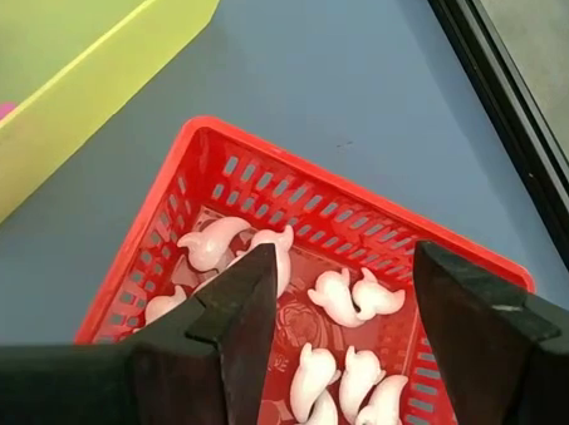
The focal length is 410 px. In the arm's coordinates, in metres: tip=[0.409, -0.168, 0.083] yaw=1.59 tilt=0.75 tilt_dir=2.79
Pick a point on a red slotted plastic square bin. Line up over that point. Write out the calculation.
Red slotted plastic square bin: at (233, 176)
Where the gripper would land: (268, 298)
Error right in the image ≈ -0.024 m
Error up in the image ≈ 0.042 m
Image right, in the arm's axes = (cos(yaw), sin(yaw)) = (cos(1.59), sin(1.59)) = (-0.019, 1.000)
Image up, in the arm's axes = (-sin(yaw), cos(yaw)) = (-1.000, -0.019)
Move = error right * image right + error up * image up = -0.024 * (-0.019, 1.000) + 0.042 * (-1.000, -0.019) = (-0.042, -0.025) m
New position = tip + move = (0.409, -0.168) + (-0.042, -0.025) = (0.367, -0.193) m
Distance to move = sqrt((-0.042)^2 + (-0.025)^2) = 0.049 m
Lined up before the move (within 0.02 m)? 0.049 >= 0.02, so no
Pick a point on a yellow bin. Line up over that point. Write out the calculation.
Yellow bin: at (82, 31)
Where the gripper would land: (268, 298)
Error right in the image ≈ -0.094 m
Error up in the image ≈ 0.116 m
Image right, in the arm's axes = (cos(yaw), sin(yaw)) = (cos(1.59), sin(1.59)) = (-0.019, 1.000)
Image up, in the arm's axes = (-sin(yaw), cos(yaw)) = (-1.000, -0.019)
Move = error right * image right + error up * image up = -0.094 * (-0.019, 1.000) + 0.116 * (-1.000, -0.019) = (-0.114, -0.096) m
New position = tip + move = (0.409, -0.168) + (-0.114, -0.096) = (0.295, -0.264) m
Distance to move = sqrt((-0.114)^2 + (-0.096)^2) = 0.149 m
Lined up before the move (within 0.02 m)? 0.149 >= 0.02, so no
